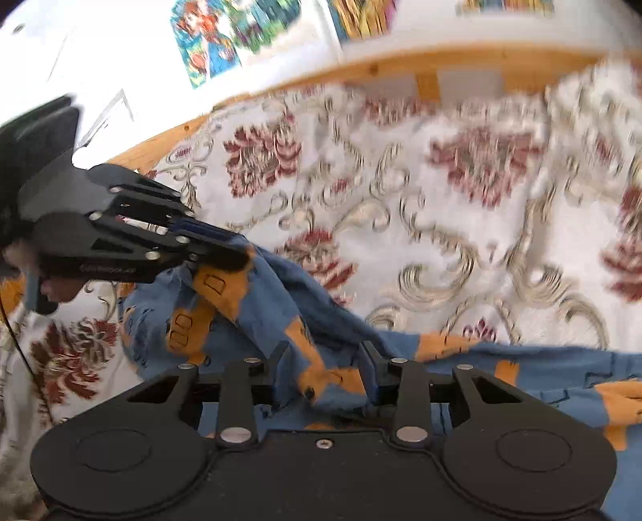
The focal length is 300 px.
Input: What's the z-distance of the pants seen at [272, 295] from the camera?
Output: 19.2 centimetres
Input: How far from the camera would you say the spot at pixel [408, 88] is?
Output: 52.9 centimetres
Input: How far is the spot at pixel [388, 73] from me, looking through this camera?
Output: 52.2 centimetres
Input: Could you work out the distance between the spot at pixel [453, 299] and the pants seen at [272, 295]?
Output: 13.1 centimetres
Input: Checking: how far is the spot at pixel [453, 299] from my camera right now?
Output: 21.0 centimetres
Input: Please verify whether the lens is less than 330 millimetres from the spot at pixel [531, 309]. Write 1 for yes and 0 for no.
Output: 1
